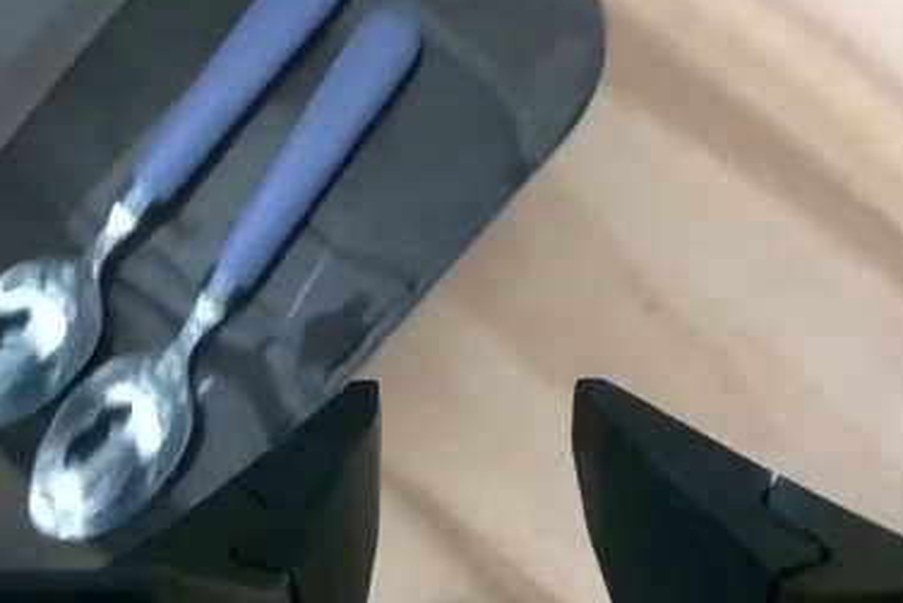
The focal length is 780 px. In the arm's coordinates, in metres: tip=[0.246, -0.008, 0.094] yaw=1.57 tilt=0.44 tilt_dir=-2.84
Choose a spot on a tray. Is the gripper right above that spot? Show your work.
Tray: pixel (282, 335)
Where the gripper would land: (506, 362)
Offset right in the picture ≈ -0.062 m
Offset up in the picture ≈ 0.008 m
Picture right, in the arm's axes = (cos(yaw), sin(yaw)) = (cos(1.57), sin(1.57)) = (0.001, 1.000)
Picture up, in the arm's axes = (-sin(yaw), cos(yaw)) = (-1.000, 0.001)
Move = offset right × picture right + offset up × picture up = -0.062 × (0.001, 1.000) + 0.008 × (-1.000, 0.001) = (-0.008, -0.062) m
New position = tip + move = (0.246, -0.008) + (-0.008, -0.062) = (0.238, -0.070) m
Length of the move = √((-0.008)² + (-0.062)²) = 0.063 m
Lined up (within 0.02 m)? 0.063 ≥ 0.02, so no
